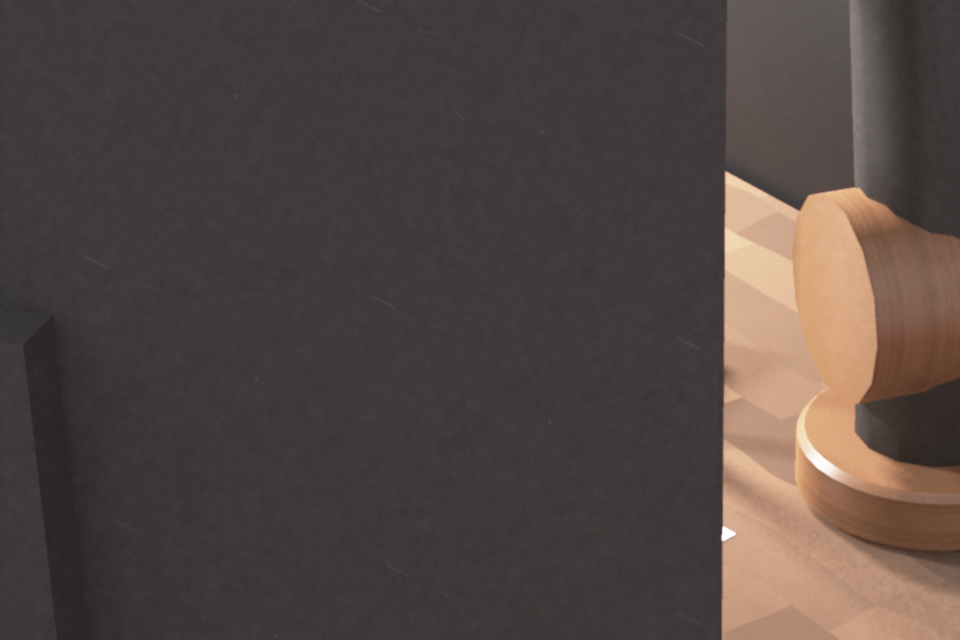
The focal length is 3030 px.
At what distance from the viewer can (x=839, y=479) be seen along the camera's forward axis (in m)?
1.524

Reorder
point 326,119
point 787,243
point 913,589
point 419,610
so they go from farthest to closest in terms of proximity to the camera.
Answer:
point 787,243, point 913,589, point 419,610, point 326,119

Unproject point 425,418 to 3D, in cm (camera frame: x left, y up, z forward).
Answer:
(2.0, -3.7, 113.7)

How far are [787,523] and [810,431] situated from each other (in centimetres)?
5.0

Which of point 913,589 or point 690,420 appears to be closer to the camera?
point 690,420

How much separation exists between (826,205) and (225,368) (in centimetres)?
43.7

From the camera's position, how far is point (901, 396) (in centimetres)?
151.3

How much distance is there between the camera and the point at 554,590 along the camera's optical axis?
1154mm

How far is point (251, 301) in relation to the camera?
3.739ft

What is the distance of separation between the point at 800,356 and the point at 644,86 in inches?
26.81

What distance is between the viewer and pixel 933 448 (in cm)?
152.0

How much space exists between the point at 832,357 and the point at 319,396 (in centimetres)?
44.3

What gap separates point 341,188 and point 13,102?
13.3cm

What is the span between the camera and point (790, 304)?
176.0cm

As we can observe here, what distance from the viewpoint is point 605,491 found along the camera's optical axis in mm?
1125

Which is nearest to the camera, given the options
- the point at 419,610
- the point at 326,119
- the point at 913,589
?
the point at 326,119

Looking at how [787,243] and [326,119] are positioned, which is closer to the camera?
[326,119]

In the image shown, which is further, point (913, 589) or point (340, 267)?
point (913, 589)

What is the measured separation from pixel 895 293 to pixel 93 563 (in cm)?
44.0

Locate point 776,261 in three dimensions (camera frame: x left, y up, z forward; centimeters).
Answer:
(-17.7, 3.5, 180.9)

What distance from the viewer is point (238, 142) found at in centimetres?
110.9

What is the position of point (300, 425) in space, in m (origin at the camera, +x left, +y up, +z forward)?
(0.069, -0.040, 1.158)

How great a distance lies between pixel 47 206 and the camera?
3.778 ft
